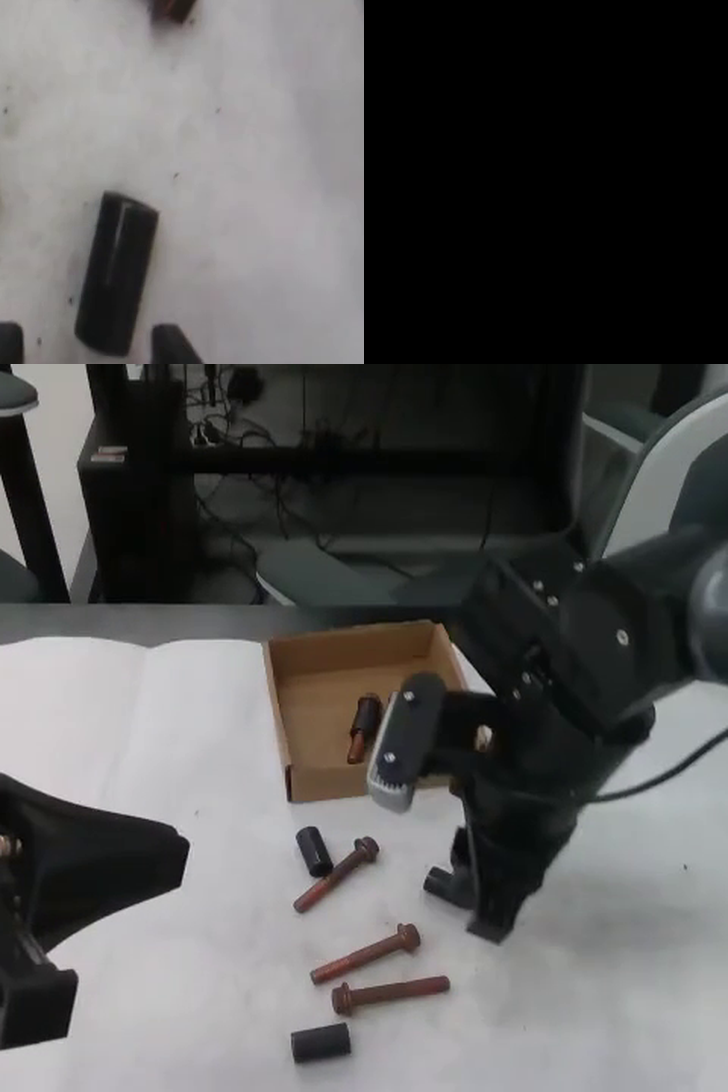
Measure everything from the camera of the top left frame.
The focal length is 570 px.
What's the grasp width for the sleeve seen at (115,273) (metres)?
About 0.016 m, judging by the image.

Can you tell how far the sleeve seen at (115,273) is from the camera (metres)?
Around 0.151 m.

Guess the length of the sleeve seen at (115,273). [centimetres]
It measures roughly 4.2 cm.

